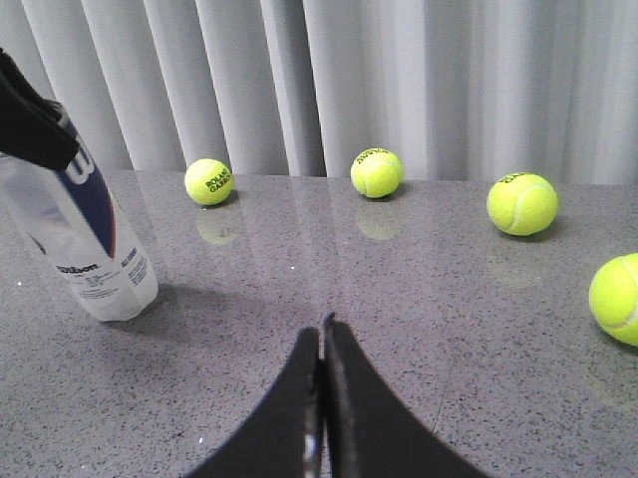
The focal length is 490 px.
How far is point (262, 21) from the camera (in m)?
0.73
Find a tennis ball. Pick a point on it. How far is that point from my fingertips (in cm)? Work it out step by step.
Where the fingertips would meet: pixel (328, 362), depth ≈ 11.7 cm
Tennis ball: pixel (523, 201), depth ≈ 48.9 cm
Forward = object depth - fingertip depth = 48.9 - 11.7 = 37.2 cm
Right of the fingertips ≈ 20.3 cm
Down from the fingertips ≈ -5.8 cm
Straight-line distance = √(forward² + right² + down²) = √(37.2² + 20.3² + (-5.8)²) = 42.8 cm
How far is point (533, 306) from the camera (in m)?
0.42
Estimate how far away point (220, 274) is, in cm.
54.1
